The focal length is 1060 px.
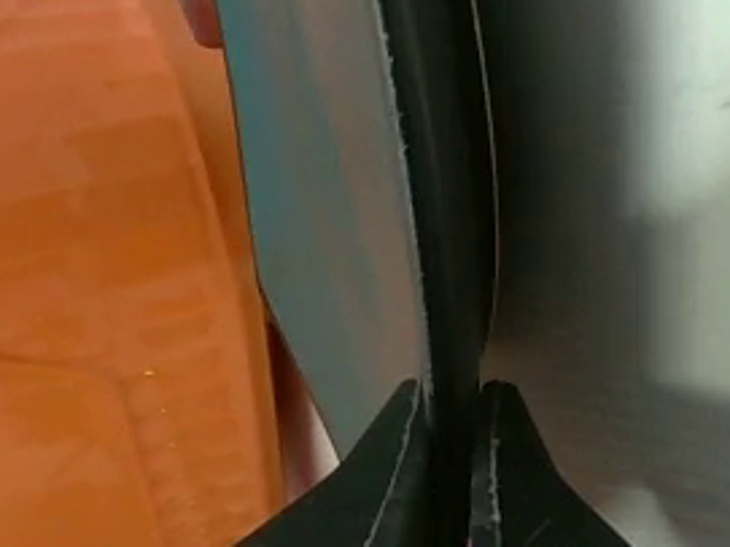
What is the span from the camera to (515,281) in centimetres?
16.9

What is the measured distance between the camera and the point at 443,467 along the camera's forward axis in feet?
0.392

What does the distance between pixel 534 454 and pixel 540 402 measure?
0.187 feet

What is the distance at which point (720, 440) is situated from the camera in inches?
4.67

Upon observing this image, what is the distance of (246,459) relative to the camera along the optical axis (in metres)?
0.386

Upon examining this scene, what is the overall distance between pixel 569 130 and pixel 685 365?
36mm

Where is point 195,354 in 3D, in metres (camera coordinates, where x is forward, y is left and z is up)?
(0.339, 0.052, -0.025)

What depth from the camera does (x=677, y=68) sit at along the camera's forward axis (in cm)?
11.1

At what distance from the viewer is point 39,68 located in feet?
1.023

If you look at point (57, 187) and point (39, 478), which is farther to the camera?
point (39, 478)

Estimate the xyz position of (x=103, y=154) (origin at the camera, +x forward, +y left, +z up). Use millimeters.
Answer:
(306, 71, 33)

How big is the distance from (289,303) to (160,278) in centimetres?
6.3

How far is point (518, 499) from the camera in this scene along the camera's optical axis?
10.1 centimetres

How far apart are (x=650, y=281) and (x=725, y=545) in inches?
1.31

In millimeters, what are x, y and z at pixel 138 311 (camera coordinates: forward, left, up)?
(319, 65, -11)

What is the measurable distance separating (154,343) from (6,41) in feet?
0.315

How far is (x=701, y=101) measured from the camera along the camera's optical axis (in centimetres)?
10.8

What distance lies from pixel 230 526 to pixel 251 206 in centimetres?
17.4

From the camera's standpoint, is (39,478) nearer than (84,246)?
No

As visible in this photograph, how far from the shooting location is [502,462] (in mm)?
110
